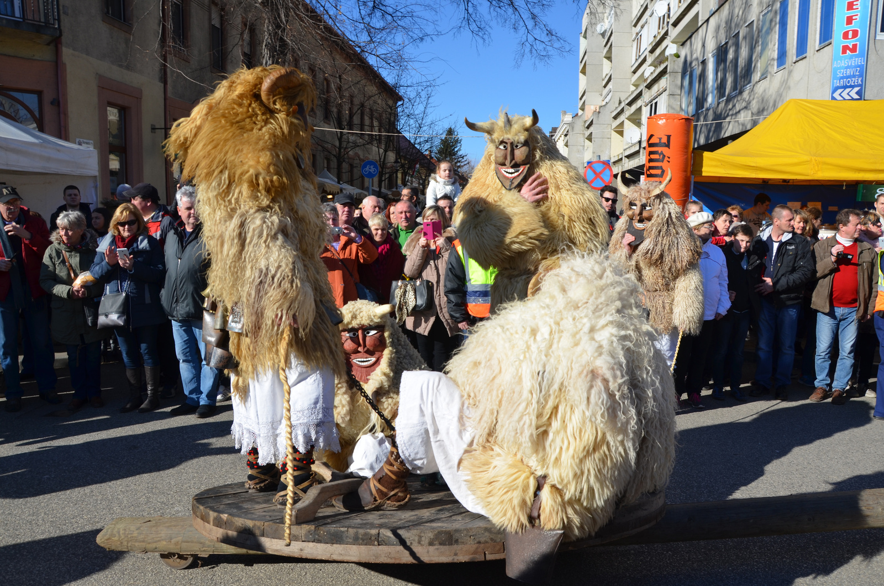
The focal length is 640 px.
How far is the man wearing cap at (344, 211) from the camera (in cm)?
637.5
